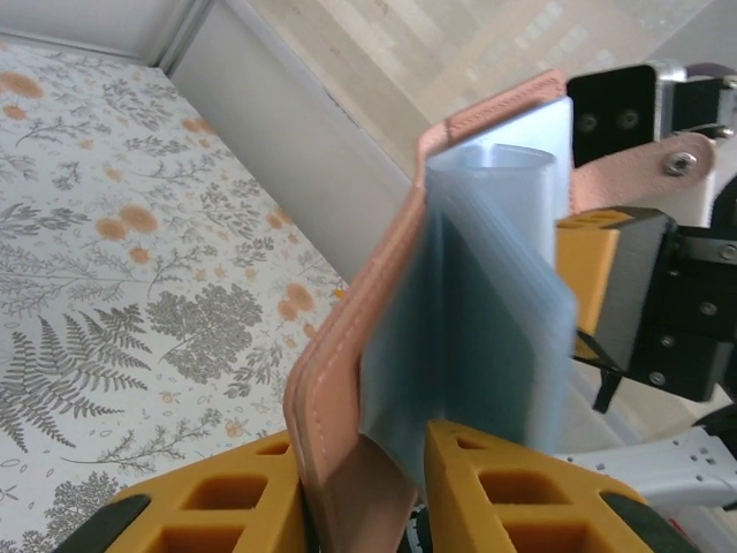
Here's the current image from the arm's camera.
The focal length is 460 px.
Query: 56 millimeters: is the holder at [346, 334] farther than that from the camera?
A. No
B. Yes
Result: B
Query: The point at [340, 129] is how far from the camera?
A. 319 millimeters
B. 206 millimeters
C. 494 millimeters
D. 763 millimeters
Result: D
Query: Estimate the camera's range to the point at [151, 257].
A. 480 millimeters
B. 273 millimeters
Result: A
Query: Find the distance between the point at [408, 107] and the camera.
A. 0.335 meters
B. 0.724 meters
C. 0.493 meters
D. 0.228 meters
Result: B
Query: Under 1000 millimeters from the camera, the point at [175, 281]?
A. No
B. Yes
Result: B
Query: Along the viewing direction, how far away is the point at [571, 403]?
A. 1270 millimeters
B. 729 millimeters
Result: B
